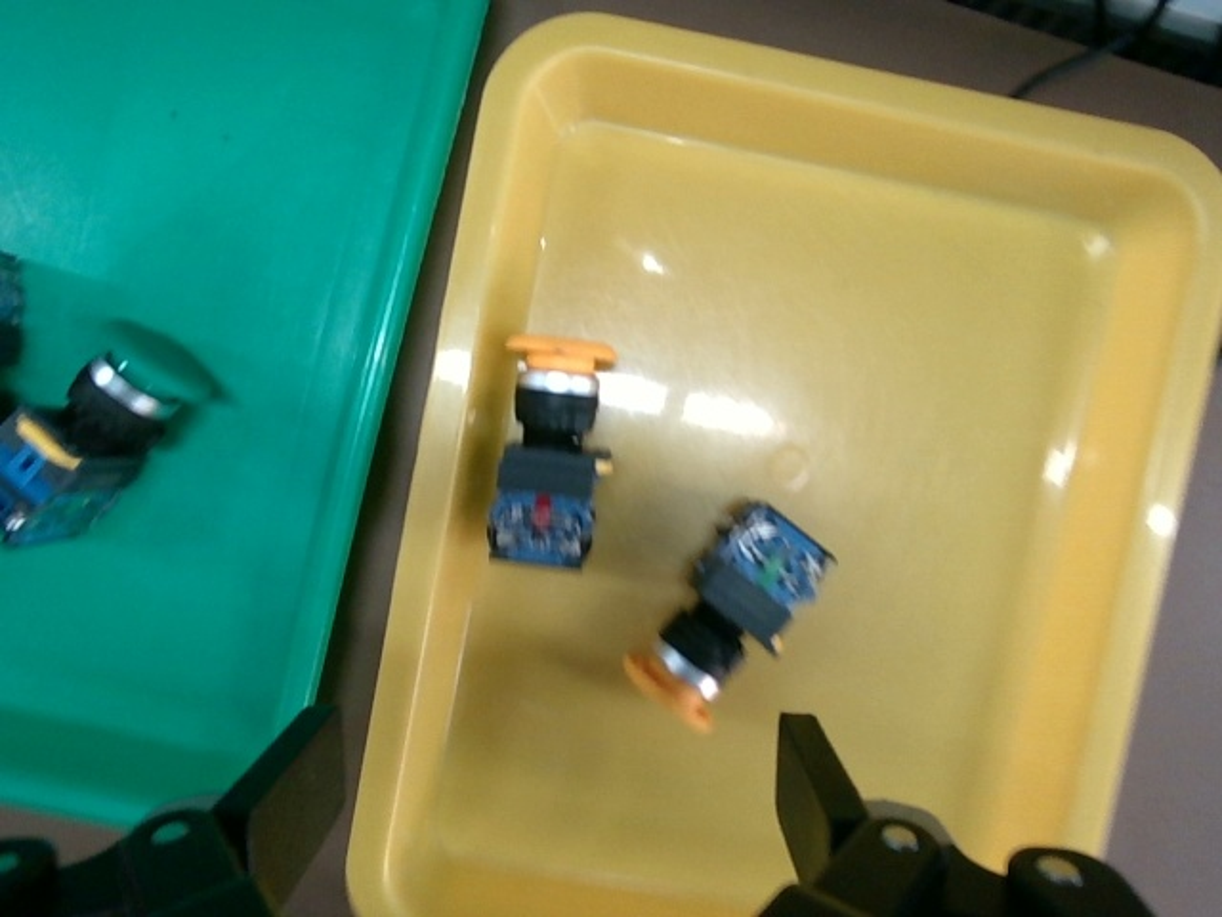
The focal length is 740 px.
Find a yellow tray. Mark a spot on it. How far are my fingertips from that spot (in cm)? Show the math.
Where the fingertips would meet: at (567, 730), depth ≈ 16.4 cm
Yellow tray: at (1070, 346), depth ≈ 28.3 cm
Ahead = object depth - fingertip depth = 28.3 - 16.4 = 11.9 cm
Right of the fingertips ≈ 18.7 cm
Down from the fingertips ≈ -10.4 cm
Straight-line distance = sqrt(ahead^2 + right^2 + down^2) = sqrt(11.9^2 + 18.7^2 + (-10.4)^2) = 24.5 cm
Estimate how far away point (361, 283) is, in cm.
27.2
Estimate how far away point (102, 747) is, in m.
0.268
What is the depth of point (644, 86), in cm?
25.6
